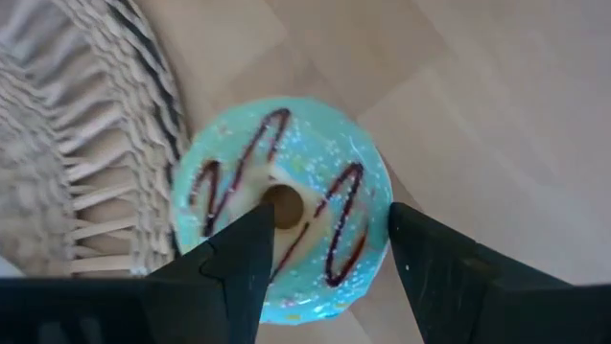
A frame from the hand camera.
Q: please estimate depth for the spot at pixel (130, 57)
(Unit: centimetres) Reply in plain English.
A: 14.1 cm from the camera.
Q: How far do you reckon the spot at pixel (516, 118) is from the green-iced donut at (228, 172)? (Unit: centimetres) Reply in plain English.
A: Looks like 10.8 cm.
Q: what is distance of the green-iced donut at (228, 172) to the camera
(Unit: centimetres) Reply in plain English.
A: Looks like 10.4 cm.
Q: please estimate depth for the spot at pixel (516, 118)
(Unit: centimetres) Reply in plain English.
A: It's about 11.6 cm away.
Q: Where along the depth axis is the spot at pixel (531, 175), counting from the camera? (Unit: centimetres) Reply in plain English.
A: About 11.5 cm.
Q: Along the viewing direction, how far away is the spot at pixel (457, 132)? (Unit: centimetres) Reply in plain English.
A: Around 12.0 cm.
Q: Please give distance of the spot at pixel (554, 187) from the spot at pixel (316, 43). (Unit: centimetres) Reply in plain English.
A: Roughly 10.7 cm in a straight line.
